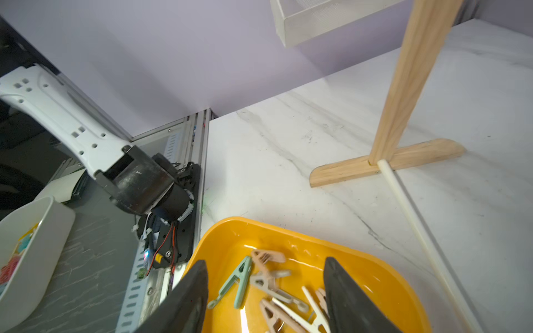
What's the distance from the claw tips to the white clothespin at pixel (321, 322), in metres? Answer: roughly 0.174 metres
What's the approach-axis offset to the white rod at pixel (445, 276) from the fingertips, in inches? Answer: roughly 2.6 inches
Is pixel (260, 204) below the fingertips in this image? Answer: no
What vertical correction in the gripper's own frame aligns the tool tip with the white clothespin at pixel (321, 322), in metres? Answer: down by 0.154 metres
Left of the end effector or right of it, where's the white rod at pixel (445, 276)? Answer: right
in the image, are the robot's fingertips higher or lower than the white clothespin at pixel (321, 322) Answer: higher
